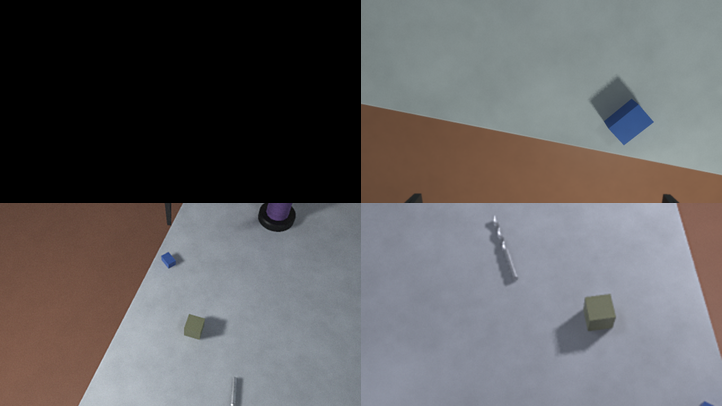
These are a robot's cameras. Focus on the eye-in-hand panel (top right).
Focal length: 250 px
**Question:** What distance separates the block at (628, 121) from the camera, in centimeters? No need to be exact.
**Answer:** Close to 20 cm.

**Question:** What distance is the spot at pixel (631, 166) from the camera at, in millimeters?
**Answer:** Its depth is about 1151 mm.

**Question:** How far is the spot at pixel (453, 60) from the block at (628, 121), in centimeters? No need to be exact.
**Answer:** 15 cm

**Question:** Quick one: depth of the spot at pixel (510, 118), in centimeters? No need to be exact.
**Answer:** I'd say 21 cm.

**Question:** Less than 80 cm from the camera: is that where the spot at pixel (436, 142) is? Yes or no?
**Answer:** No

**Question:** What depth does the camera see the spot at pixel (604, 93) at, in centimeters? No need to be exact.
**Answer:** Somewhere near 21 cm.

